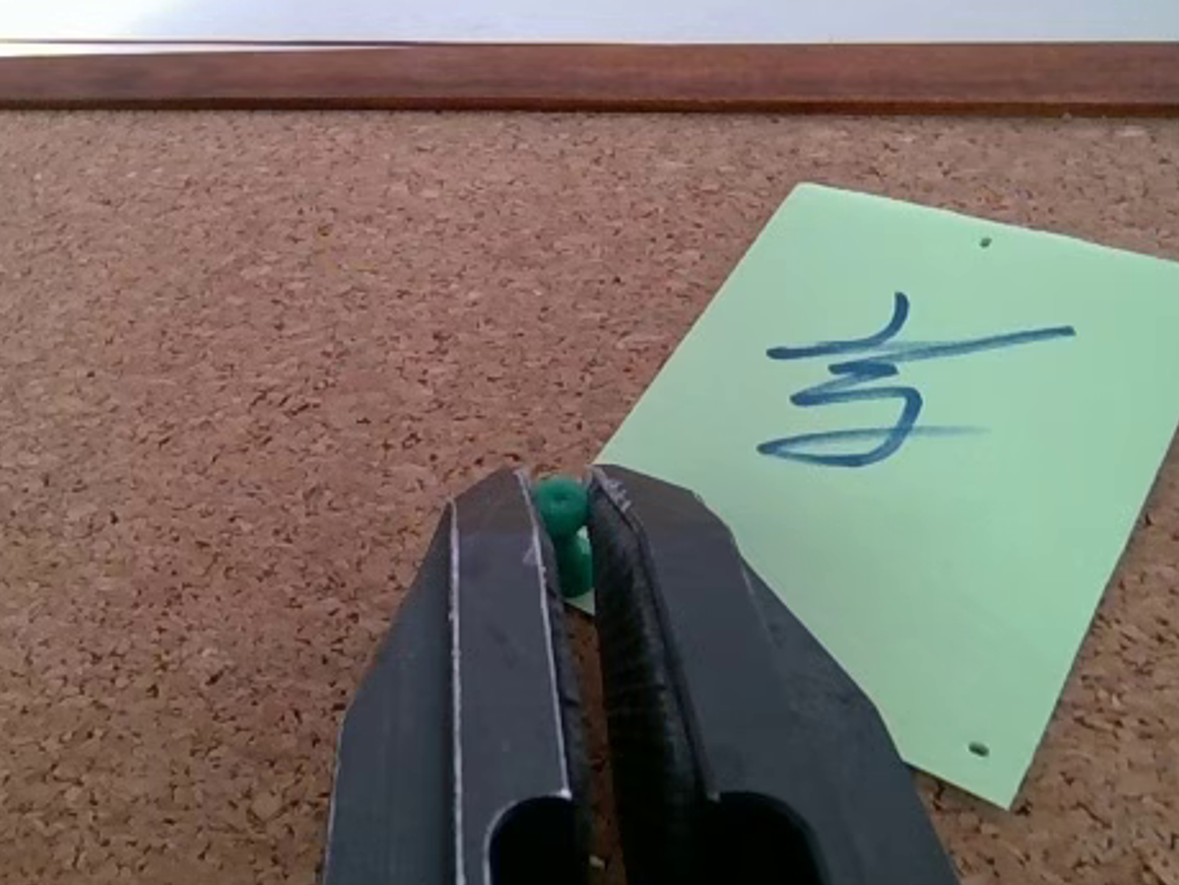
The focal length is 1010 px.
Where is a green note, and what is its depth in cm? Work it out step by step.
Position in the image: (921, 468)
Opposite edges: (677, 346), (1124, 545)
Apparent size = √((1124 − 677)² + (545 − 346)²) = 489 px
Physical size ≈ 5.3 cm
Depth = focal length × physical size / apparent size = 1010 × 5.3 / 489 = 10.9 cm
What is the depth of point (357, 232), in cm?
15.7
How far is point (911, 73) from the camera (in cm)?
15.8
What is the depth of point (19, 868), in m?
0.097
